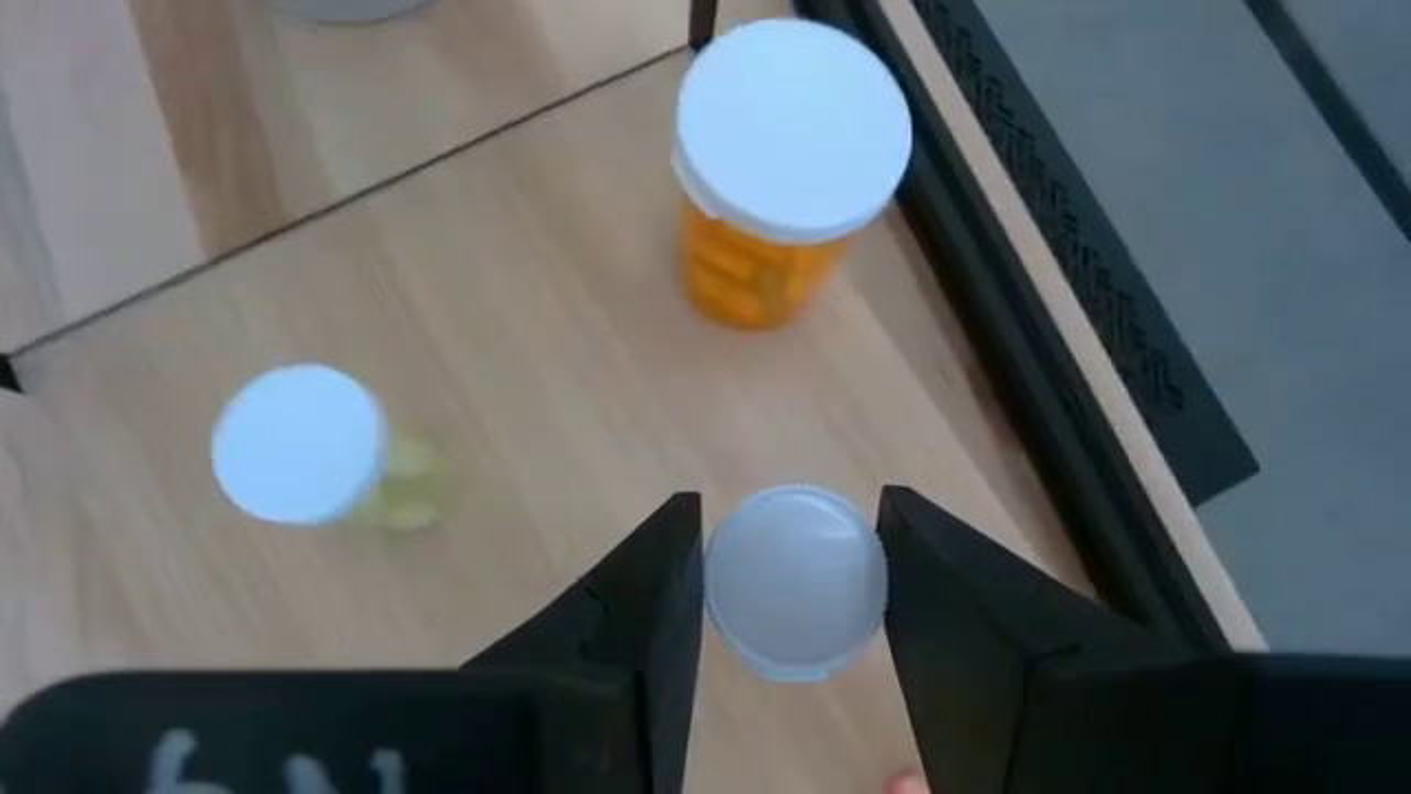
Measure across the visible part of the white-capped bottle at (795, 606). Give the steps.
True size ≈ 2.6 cm
Opposite edges: (795, 486), (795, 680)
Size in the image = 680 - 486 = 194 px
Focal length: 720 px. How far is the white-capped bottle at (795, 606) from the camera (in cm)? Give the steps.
Depth = focal length · true size / size in the image = 720 · 2.6 / 194 = 9.6 cm
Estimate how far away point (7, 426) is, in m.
0.214
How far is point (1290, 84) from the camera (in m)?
1.388
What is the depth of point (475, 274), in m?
0.192
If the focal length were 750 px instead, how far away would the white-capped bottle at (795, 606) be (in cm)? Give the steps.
Depth = focal length · true size / size in the image = 750 · 2.6 / 194 = 10.1 cm
